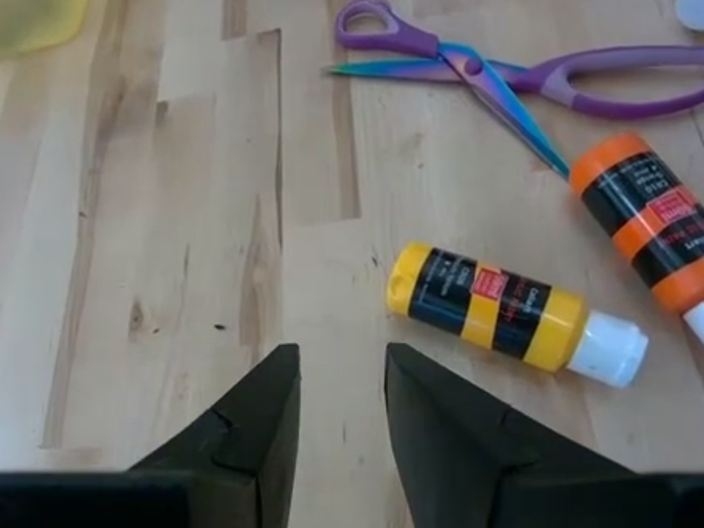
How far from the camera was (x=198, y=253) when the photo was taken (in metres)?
0.279

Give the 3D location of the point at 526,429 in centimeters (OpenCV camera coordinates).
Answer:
(2.3, 2.2, 7.1)

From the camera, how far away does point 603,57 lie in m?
0.280

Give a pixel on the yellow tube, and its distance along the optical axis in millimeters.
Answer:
(510, 307), 209 millimeters

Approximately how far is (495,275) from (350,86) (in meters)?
0.159

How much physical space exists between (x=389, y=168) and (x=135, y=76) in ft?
0.660

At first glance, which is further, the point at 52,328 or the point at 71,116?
the point at 71,116

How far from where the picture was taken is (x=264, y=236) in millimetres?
278

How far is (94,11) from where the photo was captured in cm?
38.7

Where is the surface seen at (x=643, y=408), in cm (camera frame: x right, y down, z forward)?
(11.6, 5.8, 21.7)

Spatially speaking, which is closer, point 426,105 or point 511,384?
point 511,384

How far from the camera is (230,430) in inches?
2.61

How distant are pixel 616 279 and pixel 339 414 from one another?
0.452 feet

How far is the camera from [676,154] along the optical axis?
0.857ft

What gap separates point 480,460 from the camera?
65 mm

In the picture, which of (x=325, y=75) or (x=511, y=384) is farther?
(x=325, y=75)

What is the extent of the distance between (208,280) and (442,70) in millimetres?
178

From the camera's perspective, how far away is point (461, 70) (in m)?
0.296
